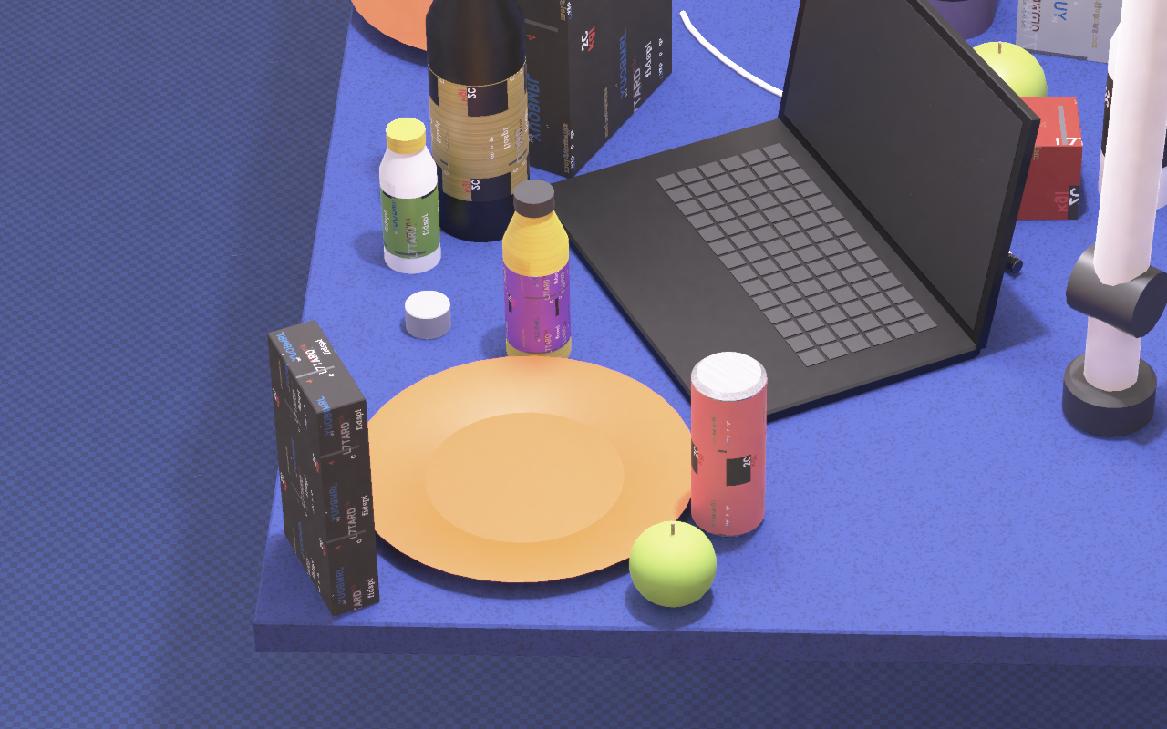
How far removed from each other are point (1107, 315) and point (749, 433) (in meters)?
0.283

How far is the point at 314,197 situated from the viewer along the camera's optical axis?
4.460 meters

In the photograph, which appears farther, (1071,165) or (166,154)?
(166,154)

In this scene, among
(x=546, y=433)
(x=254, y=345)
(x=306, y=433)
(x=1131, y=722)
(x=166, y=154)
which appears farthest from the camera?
(x=166, y=154)

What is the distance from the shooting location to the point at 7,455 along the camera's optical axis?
411.3 cm

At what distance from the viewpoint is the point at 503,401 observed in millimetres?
2879

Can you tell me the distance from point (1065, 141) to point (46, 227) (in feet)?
5.659

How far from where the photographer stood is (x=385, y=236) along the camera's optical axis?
118.33 inches

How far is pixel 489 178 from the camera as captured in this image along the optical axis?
9.856 feet

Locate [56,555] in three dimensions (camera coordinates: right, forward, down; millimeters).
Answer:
(-543, 3988, 197)

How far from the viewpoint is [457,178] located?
9.871 ft

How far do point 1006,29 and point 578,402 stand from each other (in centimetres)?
61.2

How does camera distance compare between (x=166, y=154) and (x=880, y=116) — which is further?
(x=166, y=154)

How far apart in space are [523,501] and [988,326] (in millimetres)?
386

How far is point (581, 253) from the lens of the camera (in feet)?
9.888

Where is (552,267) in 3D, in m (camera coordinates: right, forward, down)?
(-0.023, 2.862, -0.072)

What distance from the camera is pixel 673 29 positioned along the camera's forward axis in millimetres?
3269
